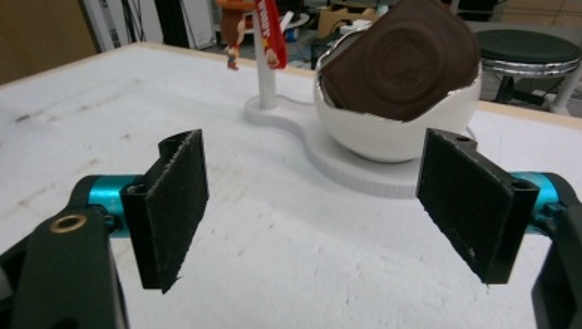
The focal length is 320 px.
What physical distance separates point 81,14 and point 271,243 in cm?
204.8

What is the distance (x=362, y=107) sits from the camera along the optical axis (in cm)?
25.0

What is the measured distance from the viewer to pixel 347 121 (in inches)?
9.98

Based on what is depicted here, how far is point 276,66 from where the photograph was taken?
1.089 feet

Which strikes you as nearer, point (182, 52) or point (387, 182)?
point (387, 182)

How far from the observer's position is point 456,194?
0.300 feet

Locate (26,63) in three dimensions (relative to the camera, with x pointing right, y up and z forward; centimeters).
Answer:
(-130.7, 50.0, 157.3)

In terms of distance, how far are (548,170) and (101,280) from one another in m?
0.357

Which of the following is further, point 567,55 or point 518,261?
point 567,55

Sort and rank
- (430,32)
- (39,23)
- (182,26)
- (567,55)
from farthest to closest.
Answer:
(39,23)
(182,26)
(567,55)
(430,32)

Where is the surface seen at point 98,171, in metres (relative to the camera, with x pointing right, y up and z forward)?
(-0.187, -0.007, 0.312)

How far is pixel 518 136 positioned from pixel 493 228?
0.330 meters

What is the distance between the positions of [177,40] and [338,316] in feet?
4.956

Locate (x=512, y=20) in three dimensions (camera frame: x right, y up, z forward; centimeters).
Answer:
(115.6, 75.3, 169.7)

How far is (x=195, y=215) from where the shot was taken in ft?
0.332

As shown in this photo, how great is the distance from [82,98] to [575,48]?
1225mm

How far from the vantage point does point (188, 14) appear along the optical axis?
2.427 meters

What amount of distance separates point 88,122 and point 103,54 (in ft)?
1.013

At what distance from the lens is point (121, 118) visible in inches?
15.79

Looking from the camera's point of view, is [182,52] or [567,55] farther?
[567,55]

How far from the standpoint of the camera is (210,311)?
19.3 centimetres

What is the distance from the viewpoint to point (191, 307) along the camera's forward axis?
0.642 feet

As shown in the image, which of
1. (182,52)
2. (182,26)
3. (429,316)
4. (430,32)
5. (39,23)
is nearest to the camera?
(429,316)
